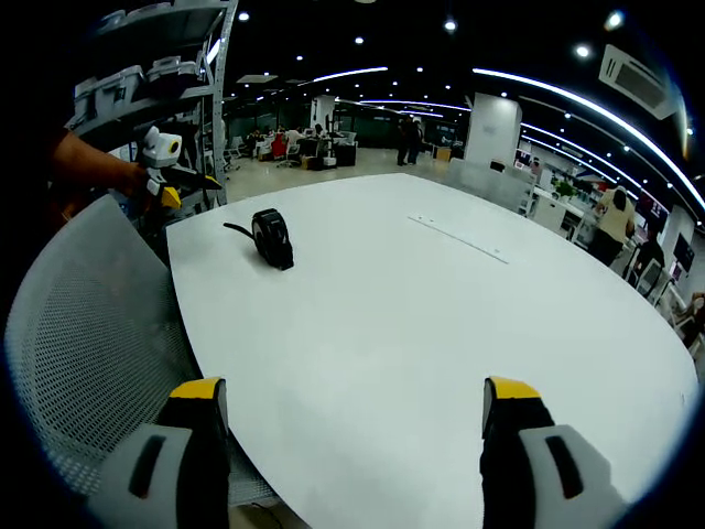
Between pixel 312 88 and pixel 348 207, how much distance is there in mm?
6739

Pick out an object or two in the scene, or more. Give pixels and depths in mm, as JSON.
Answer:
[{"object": "tape measure", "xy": [271, 237], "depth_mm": 366}]

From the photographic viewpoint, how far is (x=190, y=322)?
26.6 centimetres

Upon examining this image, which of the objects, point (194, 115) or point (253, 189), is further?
point (253, 189)

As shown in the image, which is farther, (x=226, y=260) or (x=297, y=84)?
(x=297, y=84)

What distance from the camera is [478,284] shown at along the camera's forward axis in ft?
1.288

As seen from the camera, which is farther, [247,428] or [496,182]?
[496,182]

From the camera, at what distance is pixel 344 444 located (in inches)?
6.73

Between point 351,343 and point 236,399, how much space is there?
0.151m

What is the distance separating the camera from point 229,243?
0.453 m

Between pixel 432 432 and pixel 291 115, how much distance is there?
7.201 meters

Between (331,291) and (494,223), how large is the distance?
2.150 feet

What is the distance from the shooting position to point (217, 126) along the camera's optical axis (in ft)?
2.634

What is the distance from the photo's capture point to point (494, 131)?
13.918 ft

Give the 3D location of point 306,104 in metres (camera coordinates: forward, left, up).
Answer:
(5.265, 1.424, 4.824)

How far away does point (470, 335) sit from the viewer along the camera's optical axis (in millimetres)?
291

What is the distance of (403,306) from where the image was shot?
333 millimetres

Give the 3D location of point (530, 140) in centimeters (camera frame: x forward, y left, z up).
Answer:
(448.2, -500.2, 382.5)
